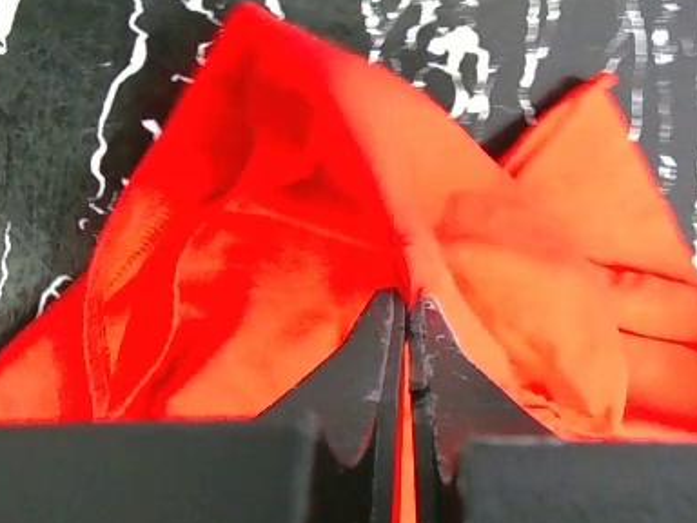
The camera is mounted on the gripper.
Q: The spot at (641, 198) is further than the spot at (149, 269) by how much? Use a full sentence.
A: Relative to the camera, the spot at (641, 198) is deeper than the spot at (149, 269) by 120 millimeters.
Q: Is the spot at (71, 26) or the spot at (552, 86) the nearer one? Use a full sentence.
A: Of the spot at (71, 26) and the spot at (552, 86), the one in front from the camera's view is the spot at (71, 26).
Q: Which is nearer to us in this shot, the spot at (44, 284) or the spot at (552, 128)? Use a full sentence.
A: For the spot at (44, 284) versus the spot at (552, 128), closer to the camera is the spot at (44, 284).
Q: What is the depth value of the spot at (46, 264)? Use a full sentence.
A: The spot at (46, 264) lies at roughly 257 millimeters from the camera.
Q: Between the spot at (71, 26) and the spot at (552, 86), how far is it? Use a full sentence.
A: From the spot at (552, 86) to the spot at (71, 26) it is 218 millimeters.
